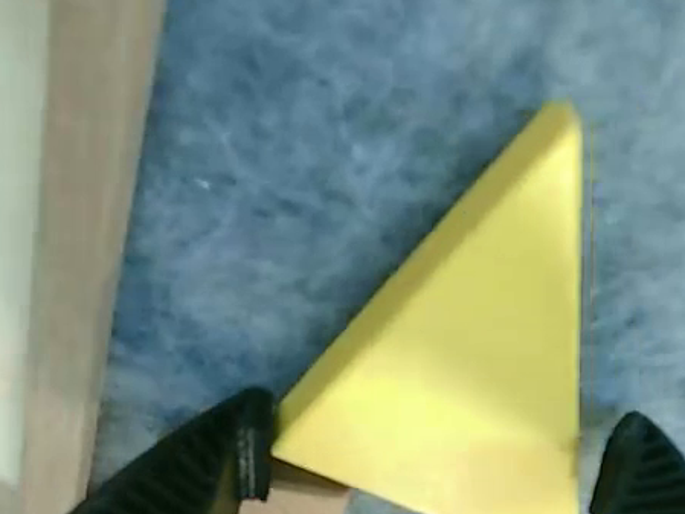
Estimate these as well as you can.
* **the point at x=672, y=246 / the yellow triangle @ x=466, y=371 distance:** 1.3in
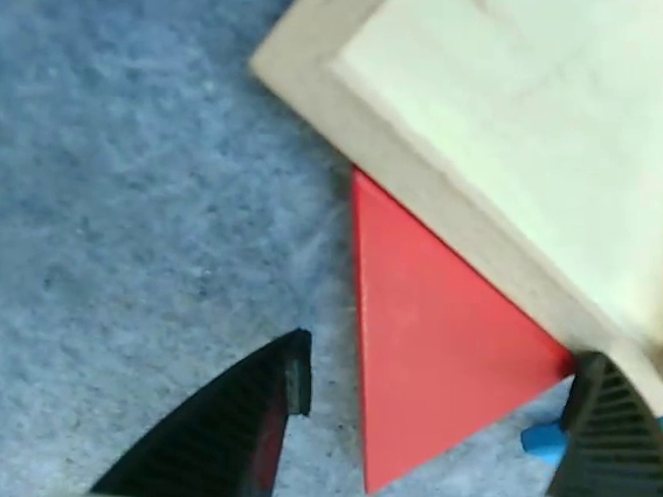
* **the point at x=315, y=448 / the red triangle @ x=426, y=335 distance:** 2.3in
